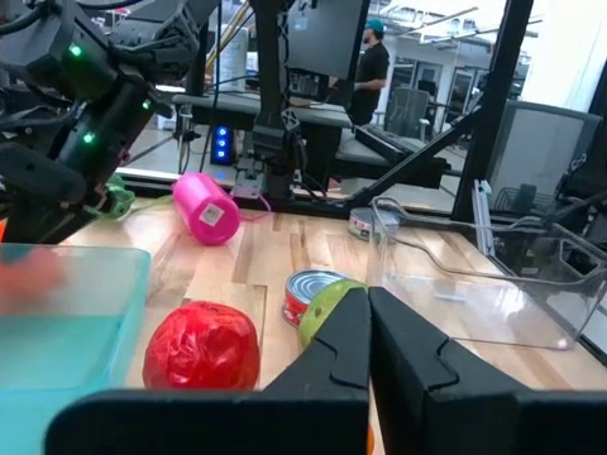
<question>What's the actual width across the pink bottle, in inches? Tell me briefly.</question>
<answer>Just about 2.7 in.</answer>
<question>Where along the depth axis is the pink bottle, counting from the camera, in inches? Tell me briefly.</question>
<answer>Approximately 21.5 in.</answer>
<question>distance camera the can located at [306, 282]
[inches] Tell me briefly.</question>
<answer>Somewhere near 17.4 in.</answer>
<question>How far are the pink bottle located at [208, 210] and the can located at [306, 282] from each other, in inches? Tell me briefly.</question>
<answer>Looks like 7.6 in.</answer>
